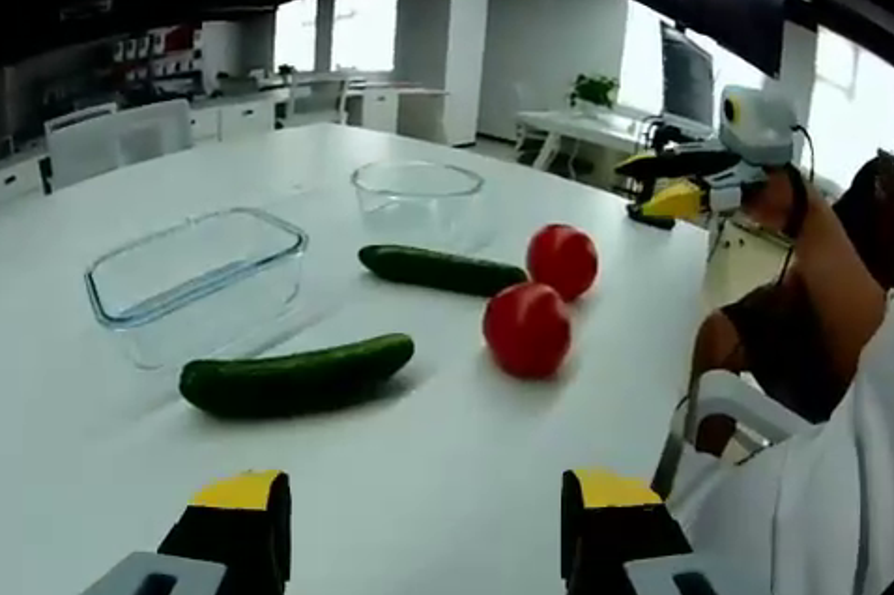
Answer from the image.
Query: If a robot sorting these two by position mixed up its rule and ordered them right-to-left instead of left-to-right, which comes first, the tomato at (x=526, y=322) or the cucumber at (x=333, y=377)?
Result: the tomato
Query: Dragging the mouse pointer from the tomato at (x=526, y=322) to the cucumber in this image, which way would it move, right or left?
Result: left
